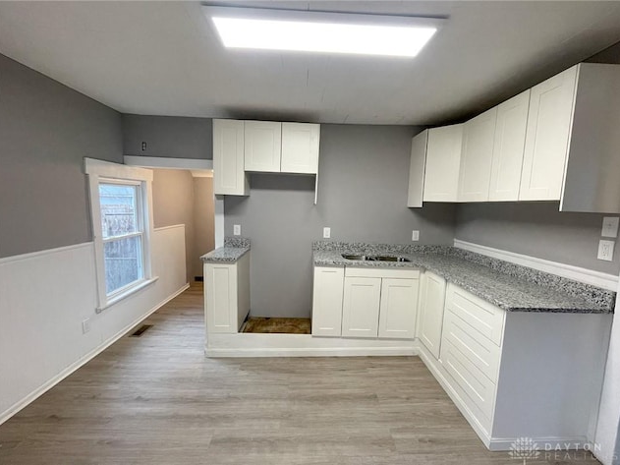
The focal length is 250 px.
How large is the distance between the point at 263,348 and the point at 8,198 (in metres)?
2.25

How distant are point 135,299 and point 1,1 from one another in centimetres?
273

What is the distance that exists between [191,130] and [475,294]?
3.17 meters

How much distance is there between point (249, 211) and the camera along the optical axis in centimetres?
300

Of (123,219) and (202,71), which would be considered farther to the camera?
(123,219)

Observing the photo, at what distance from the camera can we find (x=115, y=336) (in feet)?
8.92

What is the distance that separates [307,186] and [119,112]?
221cm

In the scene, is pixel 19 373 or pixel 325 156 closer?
pixel 19 373

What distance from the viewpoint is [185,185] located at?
4343 mm

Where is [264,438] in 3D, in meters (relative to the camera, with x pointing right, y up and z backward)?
(-0.29, -1.33, -1.65)

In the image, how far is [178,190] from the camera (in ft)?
13.6

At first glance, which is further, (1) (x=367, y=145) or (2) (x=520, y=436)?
(1) (x=367, y=145)

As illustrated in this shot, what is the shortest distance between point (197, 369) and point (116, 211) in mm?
2017

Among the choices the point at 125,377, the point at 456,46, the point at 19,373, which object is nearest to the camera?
the point at 456,46

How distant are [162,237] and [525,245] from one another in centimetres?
424

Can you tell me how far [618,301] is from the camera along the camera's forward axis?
4.82 feet

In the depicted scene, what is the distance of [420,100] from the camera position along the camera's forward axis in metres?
2.25

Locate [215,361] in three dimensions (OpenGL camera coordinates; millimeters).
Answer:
(-904, -1233, -2439)

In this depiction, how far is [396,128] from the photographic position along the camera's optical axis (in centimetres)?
294

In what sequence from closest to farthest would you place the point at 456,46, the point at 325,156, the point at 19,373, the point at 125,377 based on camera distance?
1. the point at 456,46
2. the point at 19,373
3. the point at 125,377
4. the point at 325,156

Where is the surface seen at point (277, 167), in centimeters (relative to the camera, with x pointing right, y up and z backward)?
(-33, 67, -262)

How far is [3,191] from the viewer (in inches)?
66.0

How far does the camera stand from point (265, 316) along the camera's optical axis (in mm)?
3114
